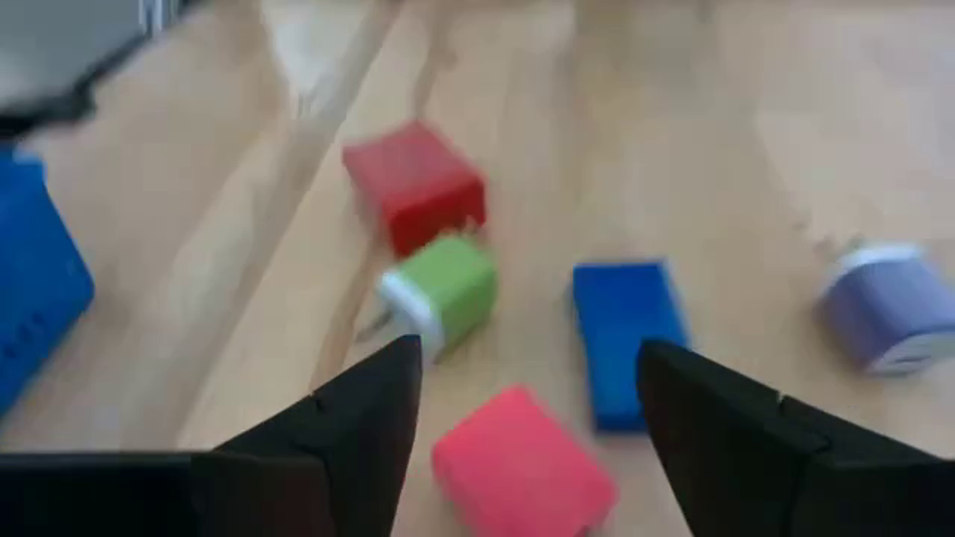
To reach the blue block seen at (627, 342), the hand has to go right.
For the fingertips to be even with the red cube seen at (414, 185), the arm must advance 4.2 in.
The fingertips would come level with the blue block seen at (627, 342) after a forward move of 1.8 in.
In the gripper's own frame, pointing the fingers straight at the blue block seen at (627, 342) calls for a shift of 1.5 in right and 0.9 in down.
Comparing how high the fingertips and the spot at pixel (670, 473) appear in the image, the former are higher.
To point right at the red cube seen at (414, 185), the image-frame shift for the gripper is up.
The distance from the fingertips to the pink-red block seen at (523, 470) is 1.3 in.
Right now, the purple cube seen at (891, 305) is 5.1 in from the gripper tips.
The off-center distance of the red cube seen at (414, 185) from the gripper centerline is 1.5 in left.
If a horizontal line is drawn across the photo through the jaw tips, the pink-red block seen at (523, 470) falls below it.
